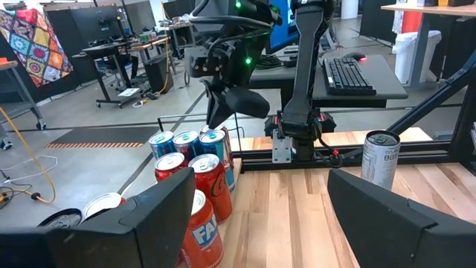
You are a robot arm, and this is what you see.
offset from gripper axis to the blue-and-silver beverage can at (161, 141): left 7 in; down 5 in
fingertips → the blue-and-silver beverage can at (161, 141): 17 in
